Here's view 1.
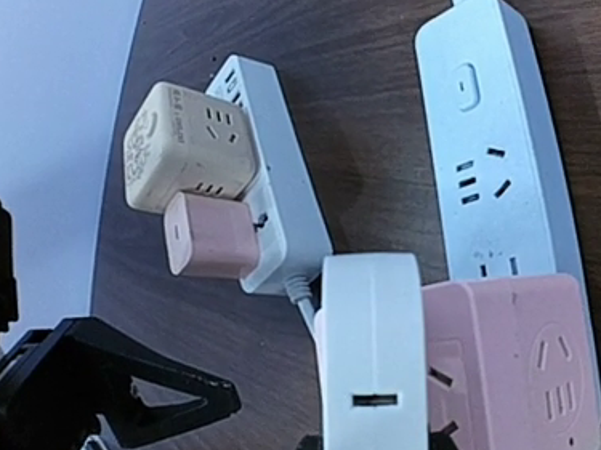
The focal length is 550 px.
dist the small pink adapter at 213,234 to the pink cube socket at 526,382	191 mm
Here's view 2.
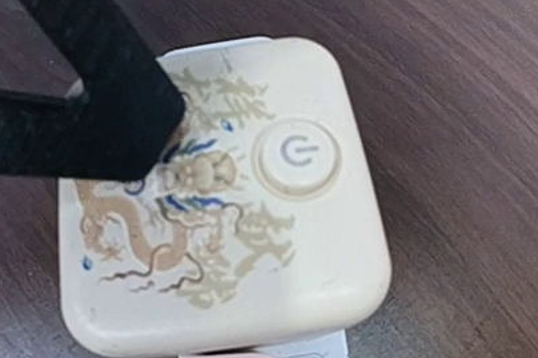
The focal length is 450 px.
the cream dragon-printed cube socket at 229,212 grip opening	53 mm
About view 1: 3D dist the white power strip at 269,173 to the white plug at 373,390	227 mm
